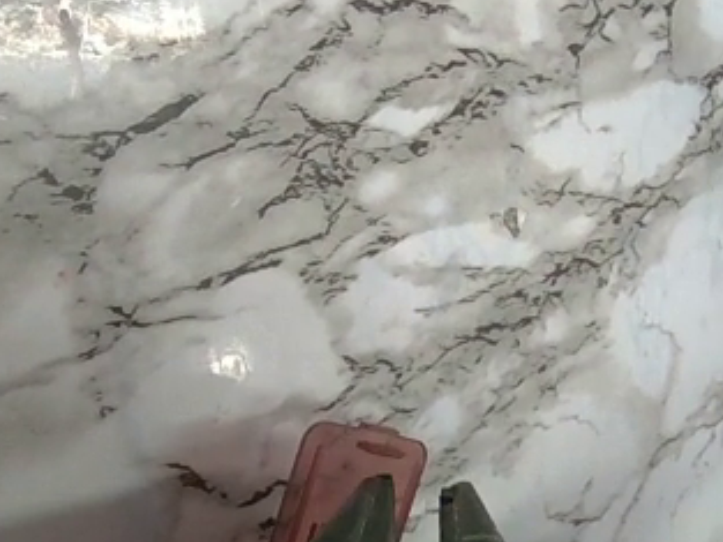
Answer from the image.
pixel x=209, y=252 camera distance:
15.2 cm
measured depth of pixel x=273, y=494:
16.5 cm
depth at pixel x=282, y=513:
16.4 cm
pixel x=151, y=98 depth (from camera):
14.4 cm
